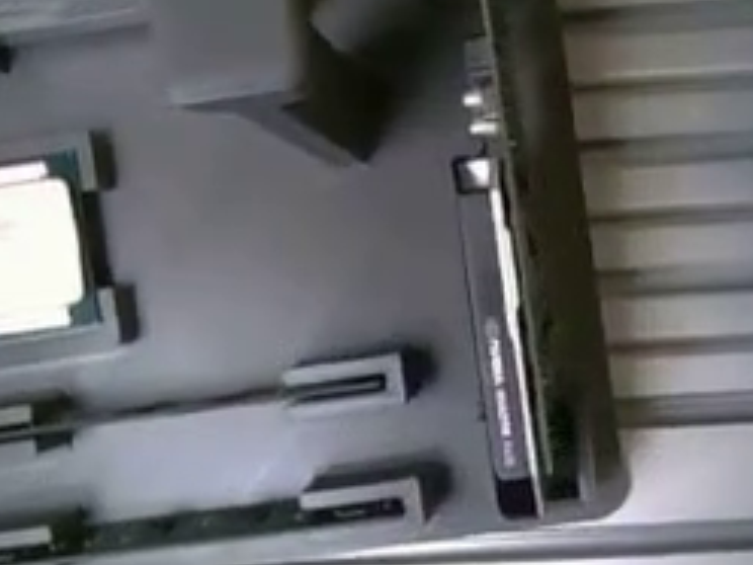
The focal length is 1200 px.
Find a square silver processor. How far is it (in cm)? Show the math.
Pixel: (7, 223)
Endpoints: (0, 169), (23, 331)
Size in pixels = sqrt((23 - 0)**2 + (331 - 169)**2) = 164 px
Physical size ~ 4.8 cm
Depth = focal length * physical size / size in pixels = 1200 * 4.8 / 164 = 35.1 cm
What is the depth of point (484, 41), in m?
0.282
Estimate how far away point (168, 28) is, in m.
0.222
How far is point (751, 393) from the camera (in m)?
0.361
